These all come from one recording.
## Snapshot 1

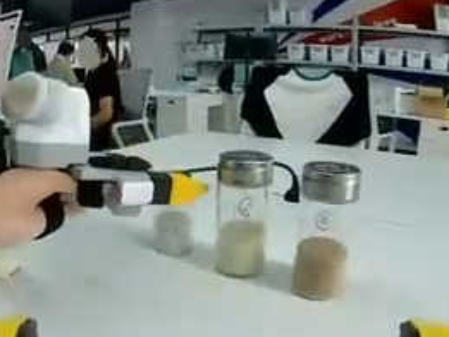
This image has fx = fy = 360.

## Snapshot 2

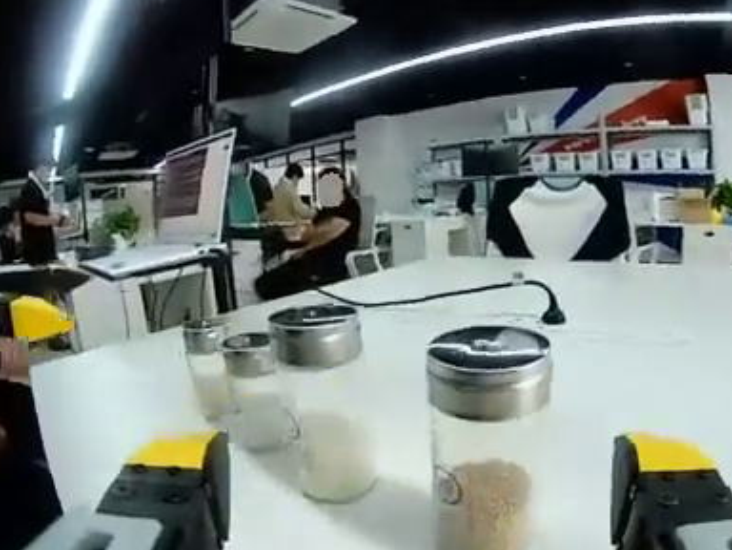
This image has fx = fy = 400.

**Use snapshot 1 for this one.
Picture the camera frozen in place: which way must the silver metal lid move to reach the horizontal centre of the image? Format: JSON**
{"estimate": "left"}

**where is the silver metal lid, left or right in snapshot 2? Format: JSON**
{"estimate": "left"}

